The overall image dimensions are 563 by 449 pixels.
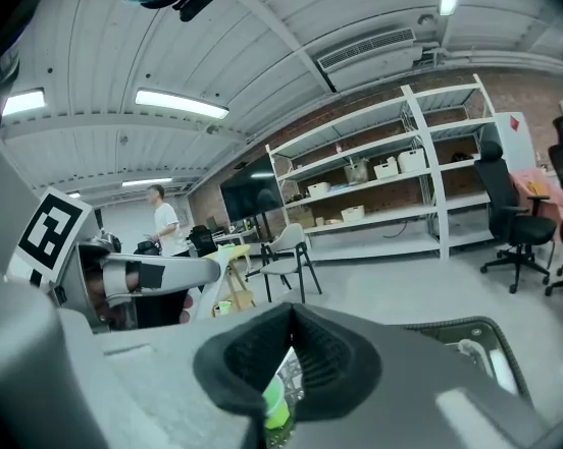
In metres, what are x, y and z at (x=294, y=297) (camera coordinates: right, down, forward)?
(0.131, 0.798, 1.567)

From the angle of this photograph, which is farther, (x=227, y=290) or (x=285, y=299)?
(x=227, y=290)

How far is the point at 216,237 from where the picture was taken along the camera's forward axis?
3787 mm

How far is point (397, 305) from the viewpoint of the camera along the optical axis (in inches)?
37.75

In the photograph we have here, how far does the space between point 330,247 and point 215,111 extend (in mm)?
2601

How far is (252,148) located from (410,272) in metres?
3.51

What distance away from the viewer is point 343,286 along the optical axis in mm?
1492

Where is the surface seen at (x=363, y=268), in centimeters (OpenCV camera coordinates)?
(101.5, 54.6, 171.7)

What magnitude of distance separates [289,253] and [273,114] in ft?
9.19

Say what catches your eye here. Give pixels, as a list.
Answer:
- green cup [274,402]

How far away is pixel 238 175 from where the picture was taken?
7.262ft

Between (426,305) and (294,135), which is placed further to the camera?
(294,135)

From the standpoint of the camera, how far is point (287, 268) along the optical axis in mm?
1350

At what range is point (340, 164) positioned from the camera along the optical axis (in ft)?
6.86

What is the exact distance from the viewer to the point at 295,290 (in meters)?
1.72

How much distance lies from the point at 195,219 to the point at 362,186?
5.51 m

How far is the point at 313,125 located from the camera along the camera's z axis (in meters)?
2.32

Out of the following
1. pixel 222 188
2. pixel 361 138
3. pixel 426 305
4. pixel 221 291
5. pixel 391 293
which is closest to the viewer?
pixel 426 305
